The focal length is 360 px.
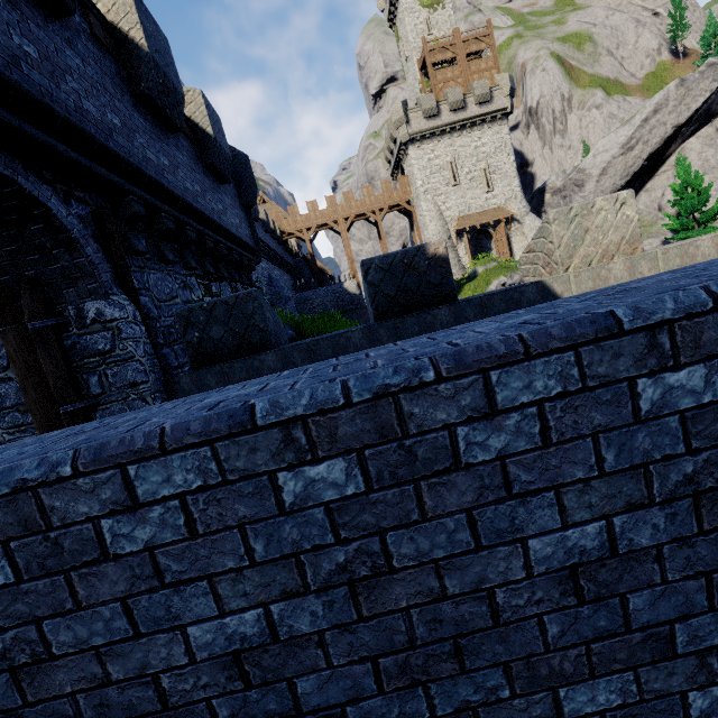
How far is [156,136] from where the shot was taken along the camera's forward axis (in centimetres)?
688

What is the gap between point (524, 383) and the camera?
144 centimetres

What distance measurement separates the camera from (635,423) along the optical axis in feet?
4.83

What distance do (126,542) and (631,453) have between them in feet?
6.97

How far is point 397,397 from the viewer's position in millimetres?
1438

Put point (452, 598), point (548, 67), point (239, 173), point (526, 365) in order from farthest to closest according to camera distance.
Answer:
point (548, 67) > point (239, 173) > point (452, 598) > point (526, 365)

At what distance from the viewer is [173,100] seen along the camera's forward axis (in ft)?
23.4

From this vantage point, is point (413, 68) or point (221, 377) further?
point (413, 68)

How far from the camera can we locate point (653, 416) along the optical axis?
147cm

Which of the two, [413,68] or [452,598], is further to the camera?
[413,68]

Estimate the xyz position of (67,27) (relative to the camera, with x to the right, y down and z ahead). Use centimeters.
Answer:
(-397, -452, 489)

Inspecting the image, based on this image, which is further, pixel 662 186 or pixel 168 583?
pixel 662 186

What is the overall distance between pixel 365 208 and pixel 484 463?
4027 cm

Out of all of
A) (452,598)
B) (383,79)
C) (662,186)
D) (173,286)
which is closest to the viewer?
(452,598)

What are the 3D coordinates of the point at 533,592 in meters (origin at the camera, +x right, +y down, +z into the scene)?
(0.76, 1.01, 1.56)

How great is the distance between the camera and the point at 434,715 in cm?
162

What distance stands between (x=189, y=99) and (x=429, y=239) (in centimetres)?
2956

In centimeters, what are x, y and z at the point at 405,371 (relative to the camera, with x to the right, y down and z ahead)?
(19, 5, 145)

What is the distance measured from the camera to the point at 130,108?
20.1 feet

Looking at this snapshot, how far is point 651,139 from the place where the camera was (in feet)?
113

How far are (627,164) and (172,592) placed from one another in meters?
48.4

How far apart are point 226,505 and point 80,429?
130cm

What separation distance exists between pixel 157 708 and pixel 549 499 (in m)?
1.94
